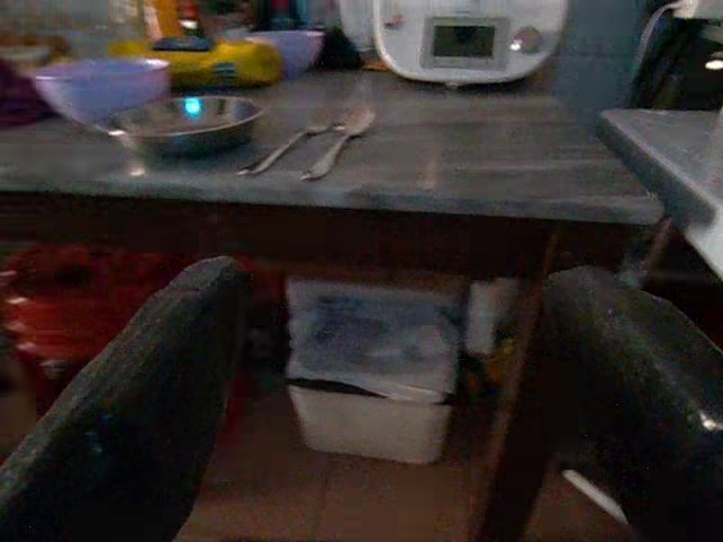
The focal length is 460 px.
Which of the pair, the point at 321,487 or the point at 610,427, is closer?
the point at 610,427

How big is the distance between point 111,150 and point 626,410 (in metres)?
0.513

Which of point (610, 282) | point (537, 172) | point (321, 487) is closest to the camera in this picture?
point (610, 282)

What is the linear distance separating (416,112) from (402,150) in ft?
0.516

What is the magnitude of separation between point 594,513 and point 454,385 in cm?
37.1

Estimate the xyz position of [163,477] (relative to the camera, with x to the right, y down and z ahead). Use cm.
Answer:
(-2.8, 3.0, 6.5)

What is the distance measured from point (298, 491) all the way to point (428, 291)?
0.481m

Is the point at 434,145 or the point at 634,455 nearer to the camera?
the point at 634,455

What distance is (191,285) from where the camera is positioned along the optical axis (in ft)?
0.266

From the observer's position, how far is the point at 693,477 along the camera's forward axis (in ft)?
0.192

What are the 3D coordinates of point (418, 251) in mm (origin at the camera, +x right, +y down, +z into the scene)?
(53, -13, 409)

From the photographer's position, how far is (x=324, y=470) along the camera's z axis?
95.3cm

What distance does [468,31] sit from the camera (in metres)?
0.672

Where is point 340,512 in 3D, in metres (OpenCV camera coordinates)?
(-0.034, 0.475, 0.877)

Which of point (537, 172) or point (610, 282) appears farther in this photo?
point (537, 172)

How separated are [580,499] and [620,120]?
708 mm

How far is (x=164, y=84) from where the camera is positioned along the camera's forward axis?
52.5 centimetres

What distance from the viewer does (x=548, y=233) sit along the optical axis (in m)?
0.375

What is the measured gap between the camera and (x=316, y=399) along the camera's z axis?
903 millimetres

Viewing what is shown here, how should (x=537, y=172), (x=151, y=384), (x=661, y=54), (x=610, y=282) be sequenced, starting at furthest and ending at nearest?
(x=661, y=54) → (x=537, y=172) → (x=610, y=282) → (x=151, y=384)

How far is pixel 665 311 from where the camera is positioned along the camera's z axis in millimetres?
74

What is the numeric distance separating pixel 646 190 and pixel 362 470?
792 millimetres

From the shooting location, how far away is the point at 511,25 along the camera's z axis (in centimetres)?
66.3
